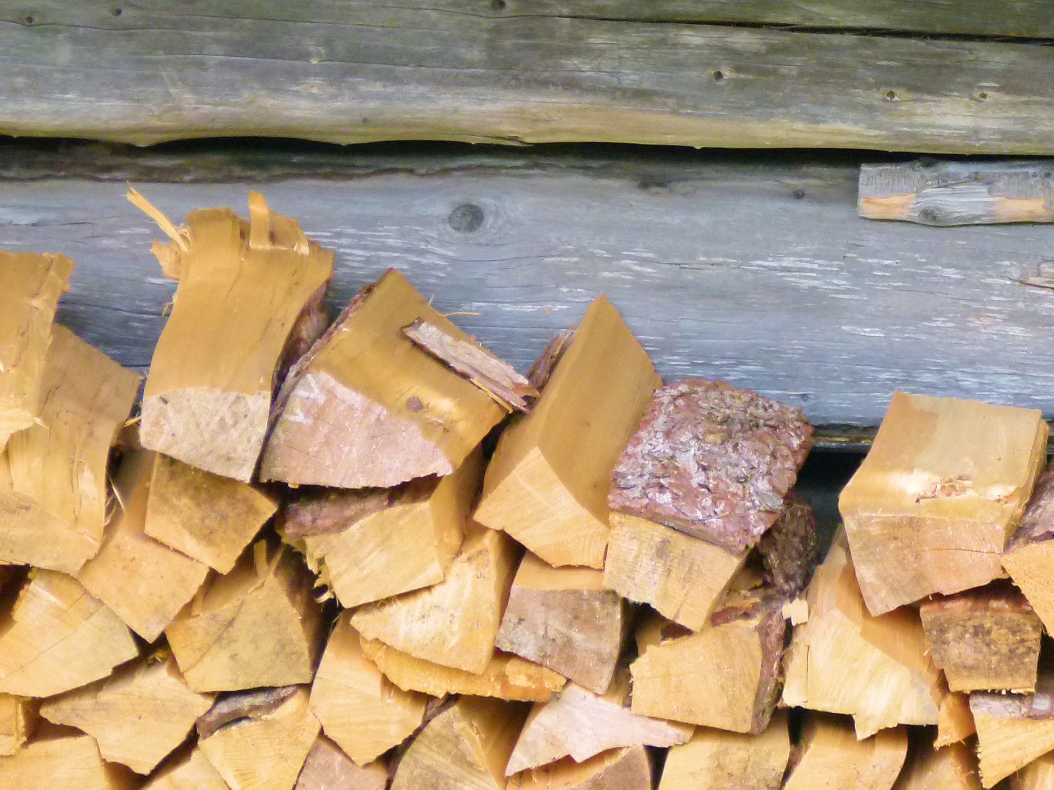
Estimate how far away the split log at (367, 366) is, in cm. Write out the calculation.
Edge pixels: (427, 302), (261, 480)
True span ≈ 18.2 cm
Apparent span = √((427 - 261)² + (480 - 302)²) = 243 px
Focal length ≈ 12620 px
Depth = focal length · true span / apparent span = 12620 · 18.2 / 243 = 945.2 cm
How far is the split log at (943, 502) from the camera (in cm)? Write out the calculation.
Edge pixels: (897, 391), (897, 607)
True span ≈ 16.1 cm
Apparent span = 607 - 391 = 216 px
Depth = focal length · true span / apparent span = 12620 · 16.1 / 216 = 940.7 cm
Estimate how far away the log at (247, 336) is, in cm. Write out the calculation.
Edge pixels: (258, 193), (216, 475)
True span ≈ 20.6 cm
Apparent span = √((258 - 216)² + (475 - 193)²) = 285 px
Depth = focal length · true span / apparent span = 12620 · 20.6 / 285 = 912.2 cm
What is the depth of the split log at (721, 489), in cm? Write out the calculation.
Edge pixels: (744, 389), (641, 602)
True span ≈ 17.7 cm
Apparent span = √((744 - 641)² + (602 - 389)²) = 237 px
Depth = focal length · true span / apparent span = 12620 · 17.7 / 237 = 942.5 cm
